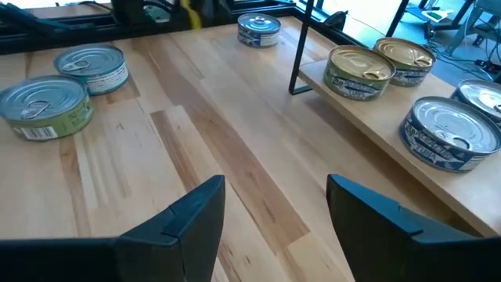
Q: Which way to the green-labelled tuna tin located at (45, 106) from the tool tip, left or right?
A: left
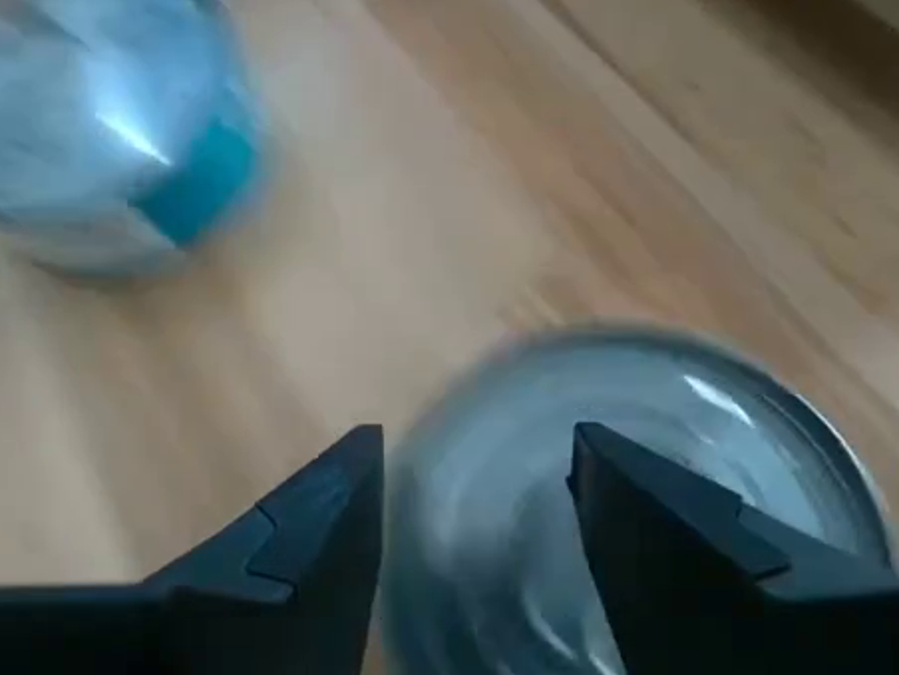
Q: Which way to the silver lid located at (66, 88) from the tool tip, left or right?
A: left
